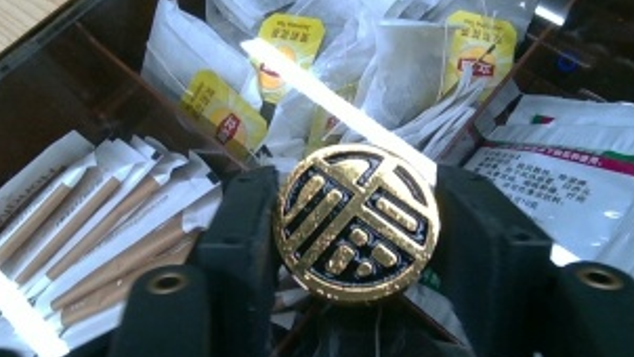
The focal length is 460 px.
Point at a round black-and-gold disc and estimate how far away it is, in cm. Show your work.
Location: (357, 215)
Endpoints: (355, 145), (355, 301)
Apparent size = 301 - 145 = 156 px
Real size ≈ 2.9 cm
Distance = focal length × real size / apparent size = 460 × 2.9 / 156 = 8.6 cm
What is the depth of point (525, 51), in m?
0.17
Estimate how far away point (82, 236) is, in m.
0.14
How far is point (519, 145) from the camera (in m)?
0.16
